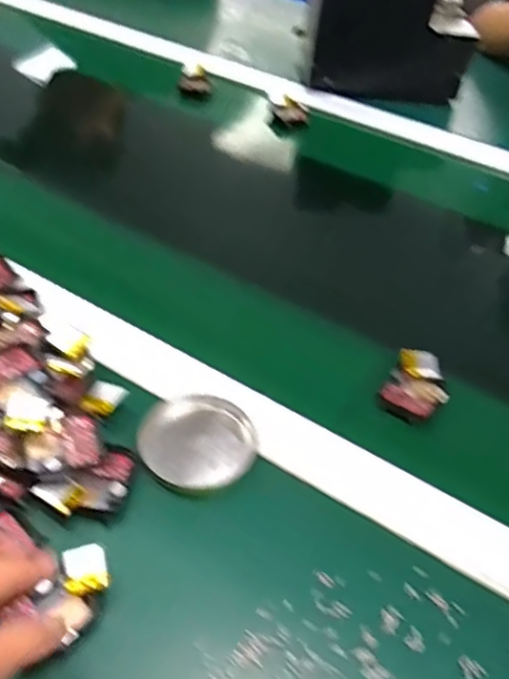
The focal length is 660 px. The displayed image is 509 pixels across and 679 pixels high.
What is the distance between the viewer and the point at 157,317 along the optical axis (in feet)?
3.822

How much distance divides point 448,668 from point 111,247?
0.949 m

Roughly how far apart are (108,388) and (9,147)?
1097mm

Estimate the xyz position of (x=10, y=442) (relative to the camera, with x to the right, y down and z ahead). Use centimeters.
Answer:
(-13.2, 5.6, 35.5)

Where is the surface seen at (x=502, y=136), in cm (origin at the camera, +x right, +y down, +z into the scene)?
(29.7, -24.2, 80.3)

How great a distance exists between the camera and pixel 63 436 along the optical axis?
35.4 centimetres

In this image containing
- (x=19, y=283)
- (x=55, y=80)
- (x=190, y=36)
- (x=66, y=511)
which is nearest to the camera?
(x=66, y=511)

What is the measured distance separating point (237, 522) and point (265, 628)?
5.9 centimetres

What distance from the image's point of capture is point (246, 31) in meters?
1.112

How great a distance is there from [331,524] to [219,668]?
0.312ft

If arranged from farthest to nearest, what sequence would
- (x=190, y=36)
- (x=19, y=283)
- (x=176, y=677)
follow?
(x=190, y=36)
(x=19, y=283)
(x=176, y=677)

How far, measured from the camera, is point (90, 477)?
13.96 inches

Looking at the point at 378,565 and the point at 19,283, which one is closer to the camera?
the point at 378,565

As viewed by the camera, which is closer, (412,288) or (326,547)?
(326,547)

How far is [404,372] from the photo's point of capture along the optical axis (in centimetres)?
44.0

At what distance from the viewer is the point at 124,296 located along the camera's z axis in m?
1.176

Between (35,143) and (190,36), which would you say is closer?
(190,36)

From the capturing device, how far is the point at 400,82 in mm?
765

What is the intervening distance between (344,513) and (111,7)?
1.014 metres

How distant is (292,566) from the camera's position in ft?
1.104

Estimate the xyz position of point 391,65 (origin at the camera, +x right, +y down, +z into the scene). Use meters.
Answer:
(0.152, -0.305, 0.748)

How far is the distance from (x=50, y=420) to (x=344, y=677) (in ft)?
0.641

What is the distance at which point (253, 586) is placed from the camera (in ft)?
1.075
